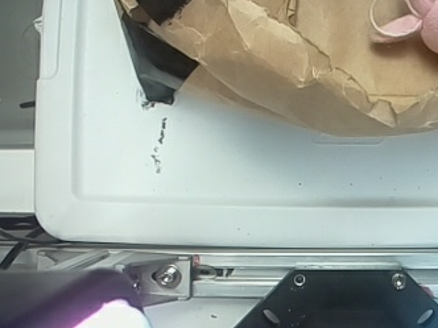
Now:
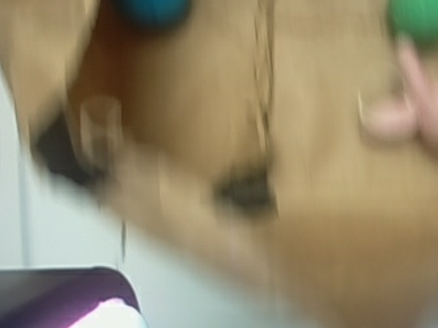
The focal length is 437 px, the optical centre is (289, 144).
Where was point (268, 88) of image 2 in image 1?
[294, 6]
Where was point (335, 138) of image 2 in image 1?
[349, 49]
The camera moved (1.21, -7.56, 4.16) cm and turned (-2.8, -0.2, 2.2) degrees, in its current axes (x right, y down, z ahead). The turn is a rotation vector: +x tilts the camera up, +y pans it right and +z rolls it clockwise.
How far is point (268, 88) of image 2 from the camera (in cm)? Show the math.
Same point in image 1: (294, 6)
Lens distortion: small
Without the rotation = (294, 6) rotated by (2.8, 0.2, -2.2) degrees = (290, -18)
Shift in y = -18 − 88 = -106 px
Pixels from centre = -18 − 144 = -162 px
Depth = (focal length × move down − pixels from centre × move ahead) ÷ shift = (437 × (-7.56) − (-162) × 4.16) ÷ (-106) = (-3303.72 − (-673.92)) ÷ (-106) = -2629.8 ÷ (-106) = 24.8 cm
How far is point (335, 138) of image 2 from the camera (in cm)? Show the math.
Same point in image 1: (349, 49)
Lens distortion: small
Without the rotation = (349, 49) rotated by (2.8, 0.2, -2.2) degrees = (347, 24)
Shift in y = 24 − 138 = -114 px
Pixels from centre = 24 − 144 = -120 px
Depth = (focal length × move down − pixels from centre × move ahead) ÷ shift = (437 × (-7.56) − (-120) × 4.16) ÷ (-114) = (-3303.72 − (-499.2)) ÷ (-114) = -2804.52 ÷ (-114) = 24.6 cm
